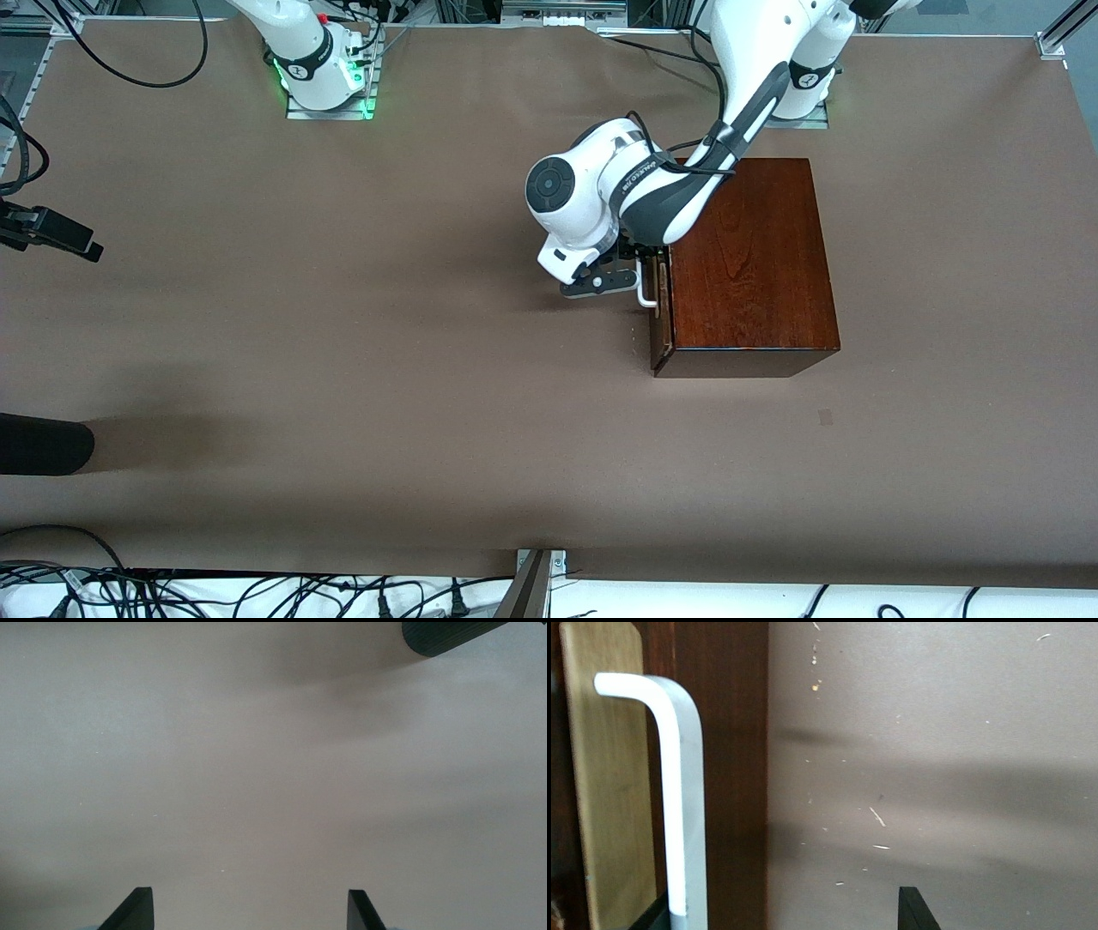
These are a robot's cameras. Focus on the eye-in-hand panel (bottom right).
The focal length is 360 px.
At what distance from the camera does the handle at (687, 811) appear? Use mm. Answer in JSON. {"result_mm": 119}
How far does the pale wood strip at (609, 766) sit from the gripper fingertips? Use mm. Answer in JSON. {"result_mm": 96}
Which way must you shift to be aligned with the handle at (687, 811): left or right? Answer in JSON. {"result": "left"}
